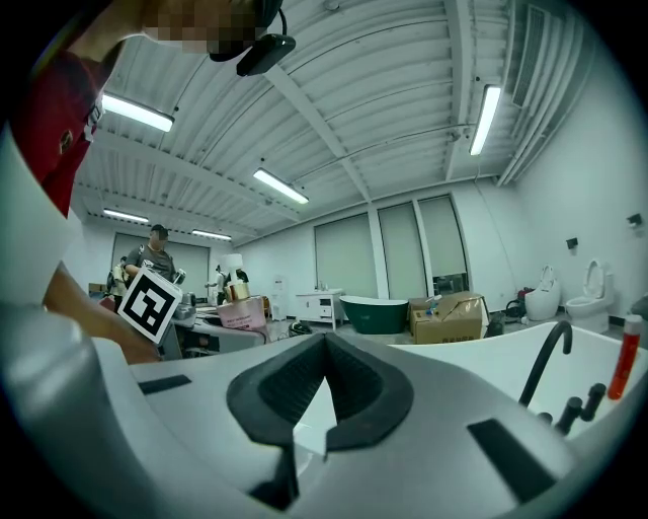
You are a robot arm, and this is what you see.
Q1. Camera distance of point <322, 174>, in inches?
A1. 106 inches.

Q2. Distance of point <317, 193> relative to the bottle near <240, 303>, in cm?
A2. Close to 343 centimetres.

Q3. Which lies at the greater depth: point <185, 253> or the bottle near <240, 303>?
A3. It's point <185, 253>.

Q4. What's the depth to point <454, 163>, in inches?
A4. Approximately 77 inches.

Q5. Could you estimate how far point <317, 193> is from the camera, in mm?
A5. 3283 millimetres, roughly.

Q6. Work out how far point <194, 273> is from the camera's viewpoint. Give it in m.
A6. 4.64 metres, roughly.

